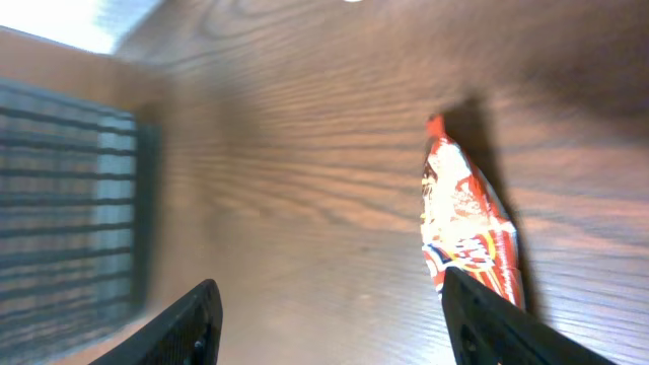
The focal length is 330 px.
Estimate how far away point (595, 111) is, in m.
0.163
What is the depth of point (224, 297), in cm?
37.9
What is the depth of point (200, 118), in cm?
44.0
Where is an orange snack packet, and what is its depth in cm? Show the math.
Location: (467, 227)
Edge pixels: (422, 218), (503, 209)
Size in pixels = sqrt((503 - 422)^2 + (218 - 209)^2) = 81 px
Actual size: about 4.5 cm
Distance = focal length * actual size / size in pixels = 330 * 4.5 / 81 = 18.3 cm
